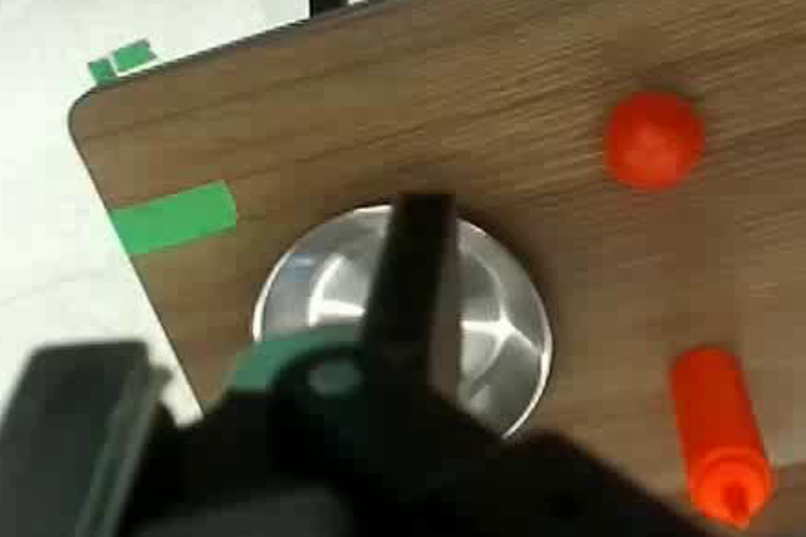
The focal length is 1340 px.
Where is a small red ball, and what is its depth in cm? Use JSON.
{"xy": [656, 125], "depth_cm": 57.7}
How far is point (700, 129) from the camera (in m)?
0.58
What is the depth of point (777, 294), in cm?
63.3
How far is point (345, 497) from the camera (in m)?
0.11
